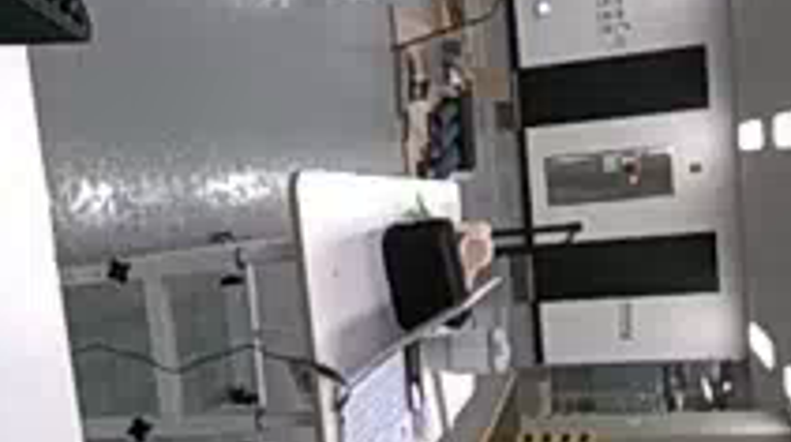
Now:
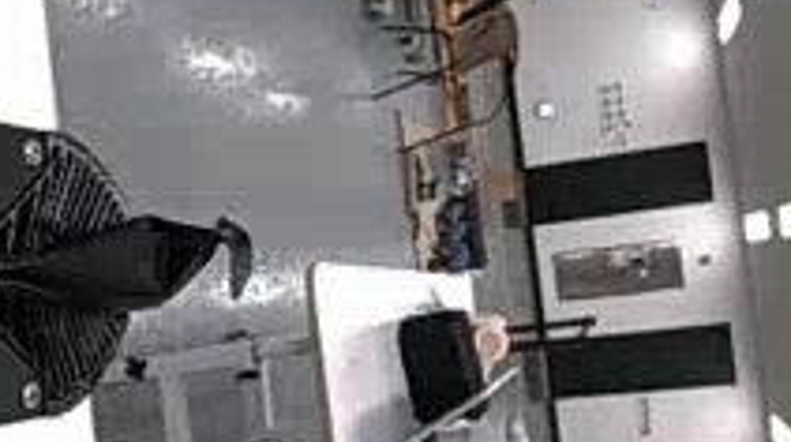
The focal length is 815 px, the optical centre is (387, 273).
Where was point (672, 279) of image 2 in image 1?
[662, 185]
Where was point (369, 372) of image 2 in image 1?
[351, 281]
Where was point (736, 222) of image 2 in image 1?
[730, 130]
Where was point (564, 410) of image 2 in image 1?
[548, 313]
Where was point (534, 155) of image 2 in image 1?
[529, 55]
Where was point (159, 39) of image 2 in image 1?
out of view
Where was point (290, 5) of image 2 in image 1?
out of view
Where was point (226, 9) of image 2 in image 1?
out of view
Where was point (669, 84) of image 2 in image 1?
out of view
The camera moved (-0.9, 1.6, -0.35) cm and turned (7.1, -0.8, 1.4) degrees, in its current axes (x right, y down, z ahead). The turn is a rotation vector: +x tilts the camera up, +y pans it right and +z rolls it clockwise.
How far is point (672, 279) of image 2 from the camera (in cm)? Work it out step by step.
Same point in image 1: (662, 185)
Lens distortion: small
Without the rotation = (662, 185) rotated by (-7.1, 0.8, -1.4) degrees = (672, 279)
Disparity in x = 672 - 672 = 0 px, too small to triangulate
Estimated depth ≈ 767.4 cm
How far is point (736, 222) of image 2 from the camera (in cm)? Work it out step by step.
Same point in image 1: (730, 130)
Lens distortion: small
Without the rotation = (730, 130) rotated by (-7.1, 0.8, -1.4) degrees = (736, 223)
Disparity in y = 223 - 222 = 1 px, too small to triangulate
Estimated depth ≈ 752.7 cm
